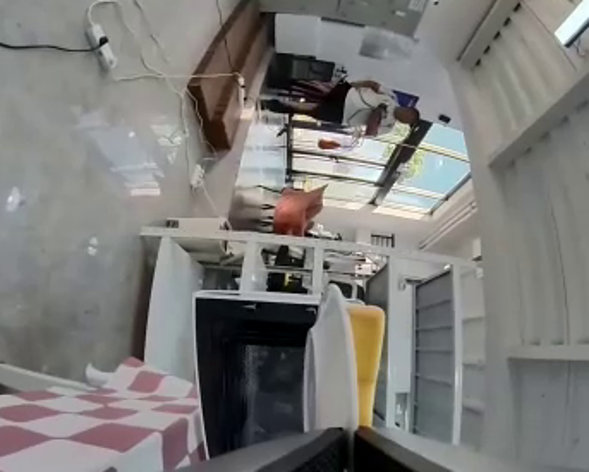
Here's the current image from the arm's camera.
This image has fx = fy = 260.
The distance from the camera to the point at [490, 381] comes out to 1.54 meters.
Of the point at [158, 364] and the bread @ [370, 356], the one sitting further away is the point at [158, 364].
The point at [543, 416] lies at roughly 1.10 meters from the camera.
